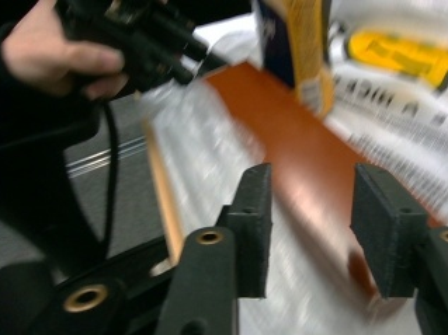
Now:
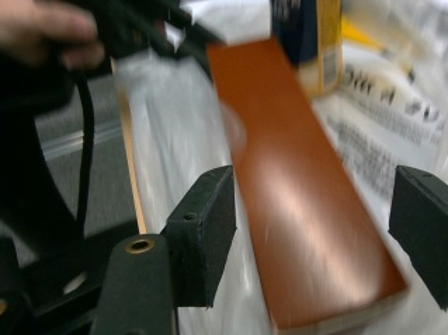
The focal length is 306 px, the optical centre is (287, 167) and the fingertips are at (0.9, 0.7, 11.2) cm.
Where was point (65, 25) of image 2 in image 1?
[93, 61]
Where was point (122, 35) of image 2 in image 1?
[147, 67]
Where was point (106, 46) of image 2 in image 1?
[129, 77]
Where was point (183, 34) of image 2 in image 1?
[199, 63]
